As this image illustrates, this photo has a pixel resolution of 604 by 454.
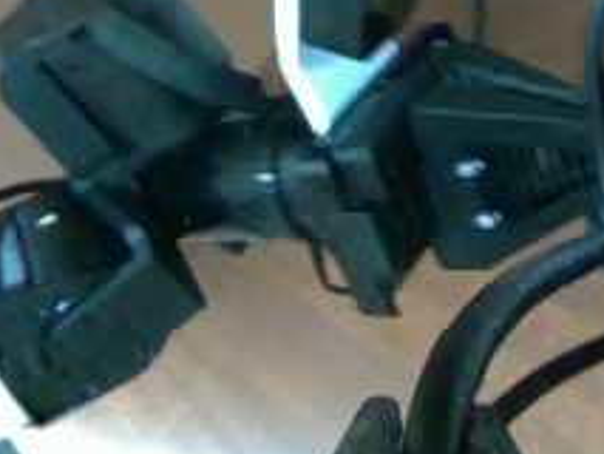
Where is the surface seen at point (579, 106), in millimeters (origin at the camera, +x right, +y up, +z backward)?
(87, 37, -277)

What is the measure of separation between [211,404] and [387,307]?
554mm

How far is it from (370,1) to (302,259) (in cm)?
59.6

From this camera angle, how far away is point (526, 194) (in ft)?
0.984

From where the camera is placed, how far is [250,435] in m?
0.792

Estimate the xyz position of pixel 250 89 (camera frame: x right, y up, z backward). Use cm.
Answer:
(-1.8, 5.2, -35.1)

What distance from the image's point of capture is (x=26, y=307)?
0.350 m

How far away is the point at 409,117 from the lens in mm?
293

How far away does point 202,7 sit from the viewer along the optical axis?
3.379 feet

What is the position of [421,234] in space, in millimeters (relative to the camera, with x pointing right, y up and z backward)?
(41, -2, -310)

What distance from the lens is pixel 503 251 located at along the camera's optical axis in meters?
0.305

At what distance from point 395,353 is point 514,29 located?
33.2 centimetres

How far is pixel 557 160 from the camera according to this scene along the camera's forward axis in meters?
0.293

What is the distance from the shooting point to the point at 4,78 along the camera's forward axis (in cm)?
31.9

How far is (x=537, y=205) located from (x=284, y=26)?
0.101 m

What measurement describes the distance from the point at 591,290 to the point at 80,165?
42.8 centimetres

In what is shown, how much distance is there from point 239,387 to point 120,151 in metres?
0.518

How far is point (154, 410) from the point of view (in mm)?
884
